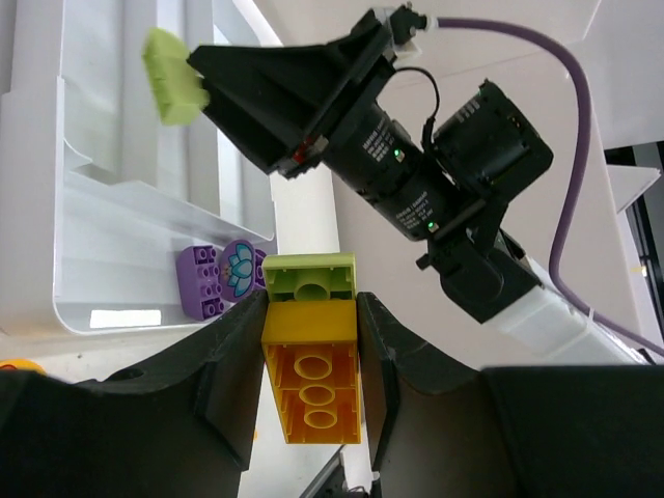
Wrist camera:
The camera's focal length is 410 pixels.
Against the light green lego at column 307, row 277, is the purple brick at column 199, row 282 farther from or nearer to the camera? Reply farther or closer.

Farther

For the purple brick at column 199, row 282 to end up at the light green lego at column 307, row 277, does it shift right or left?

Right

